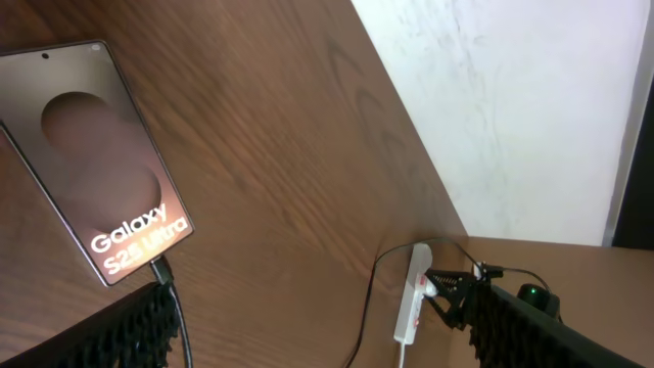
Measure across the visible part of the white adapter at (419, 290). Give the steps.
True size ≈ 20.2 cm
Edges: (408, 344), (429, 248)
Apparent size = √((429 - 408)² + (344 - 248)²) = 98 px
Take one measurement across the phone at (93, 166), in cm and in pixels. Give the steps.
True size ≈ 15.8 cm
Edges: (35, 50), (142, 264)
Apparent size = √((142 - 35)² + (264 - 50)²) = 239 px
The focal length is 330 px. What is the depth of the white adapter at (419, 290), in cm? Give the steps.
Depth = focal length × true size / apparent size = 330 × 20.2 / 98 = 68.0 cm
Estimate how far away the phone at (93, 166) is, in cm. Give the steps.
Depth = focal length × true size / apparent size = 330 × 15.8 / 239 = 21.8 cm
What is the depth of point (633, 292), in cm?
84.4
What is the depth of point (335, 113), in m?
0.48
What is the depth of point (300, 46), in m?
0.41
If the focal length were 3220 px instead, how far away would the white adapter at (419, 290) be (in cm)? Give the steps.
Depth = focal length × true size / apparent size = 3220 × 20.2 / 98 = 663.7 cm
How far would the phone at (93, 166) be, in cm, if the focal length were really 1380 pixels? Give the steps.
Depth = focal length × true size / apparent size = 1380 × 15.8 / 239 = 91.2 cm
